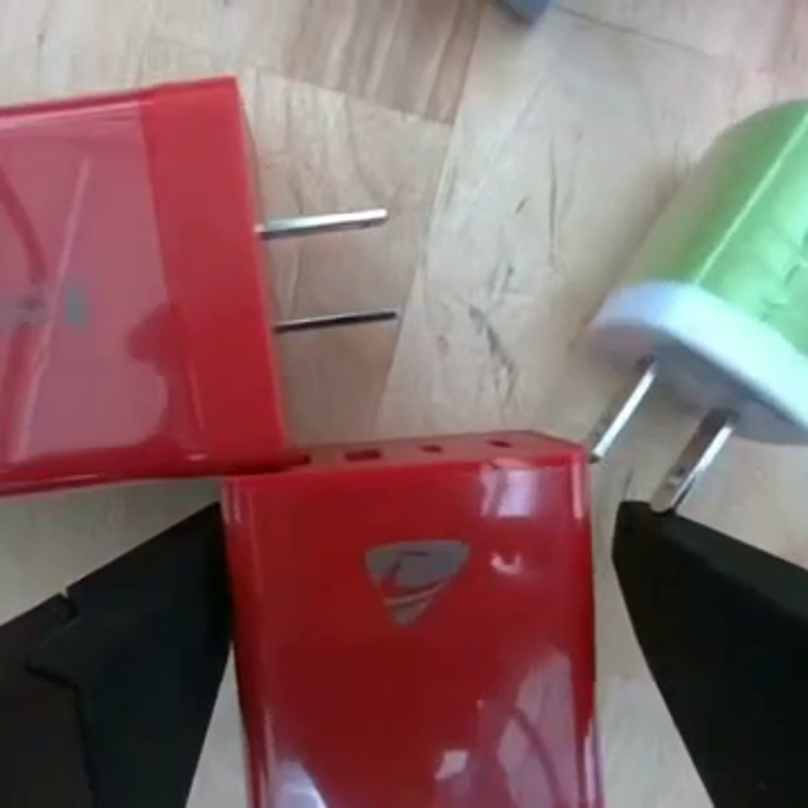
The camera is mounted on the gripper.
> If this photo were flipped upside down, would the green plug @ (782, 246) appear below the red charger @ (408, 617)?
yes
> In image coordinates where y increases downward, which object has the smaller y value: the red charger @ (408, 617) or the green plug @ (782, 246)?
the green plug
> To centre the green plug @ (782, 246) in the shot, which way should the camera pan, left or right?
right
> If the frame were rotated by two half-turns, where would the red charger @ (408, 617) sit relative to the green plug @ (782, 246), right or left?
left
